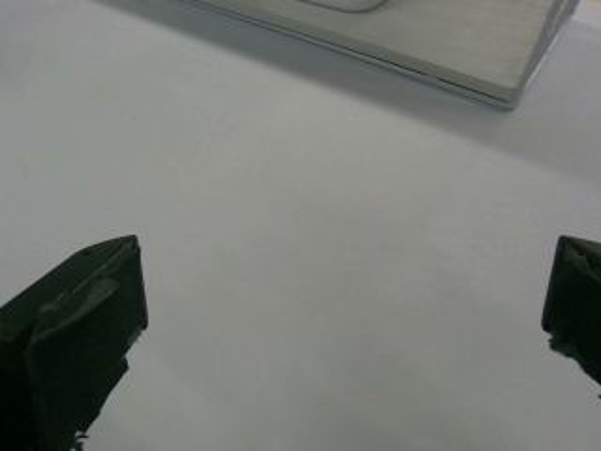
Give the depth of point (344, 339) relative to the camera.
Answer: 17.9 cm
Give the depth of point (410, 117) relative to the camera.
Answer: 27.1 cm
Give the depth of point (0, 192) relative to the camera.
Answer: 23.8 cm
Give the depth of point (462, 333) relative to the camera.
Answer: 17.8 cm
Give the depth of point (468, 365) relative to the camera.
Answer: 17.0 cm
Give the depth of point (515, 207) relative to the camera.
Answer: 22.0 cm
